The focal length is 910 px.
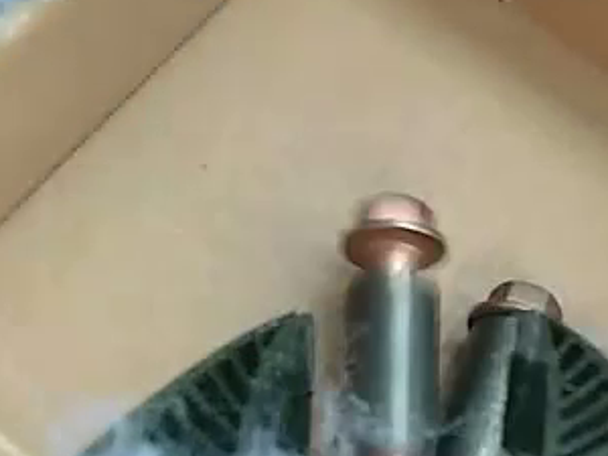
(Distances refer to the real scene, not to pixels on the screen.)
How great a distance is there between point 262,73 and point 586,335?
9.2cm

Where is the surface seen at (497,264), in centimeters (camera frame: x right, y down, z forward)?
(4.2, 0.8, 19.8)

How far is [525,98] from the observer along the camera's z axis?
21.1 centimetres

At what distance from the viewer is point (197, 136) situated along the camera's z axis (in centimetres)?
20.1

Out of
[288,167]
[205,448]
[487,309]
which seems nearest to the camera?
[205,448]

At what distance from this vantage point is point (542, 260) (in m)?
0.199

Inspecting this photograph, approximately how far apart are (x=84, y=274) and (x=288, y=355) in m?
0.088

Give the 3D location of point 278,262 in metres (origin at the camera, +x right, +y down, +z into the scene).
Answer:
(-0.005, 0.007, 0.195)

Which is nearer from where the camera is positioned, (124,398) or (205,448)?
(205,448)

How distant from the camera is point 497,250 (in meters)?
0.199

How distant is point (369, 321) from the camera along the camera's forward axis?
171 mm

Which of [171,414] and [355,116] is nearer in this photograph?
[171,414]

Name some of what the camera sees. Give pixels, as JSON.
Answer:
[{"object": "bolts", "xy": [501, 390]}]

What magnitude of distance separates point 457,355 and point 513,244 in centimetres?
2.9

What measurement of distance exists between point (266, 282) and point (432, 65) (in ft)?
0.213

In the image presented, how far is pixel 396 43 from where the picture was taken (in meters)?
0.212

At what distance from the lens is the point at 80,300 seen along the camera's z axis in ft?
0.619

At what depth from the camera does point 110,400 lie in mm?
183
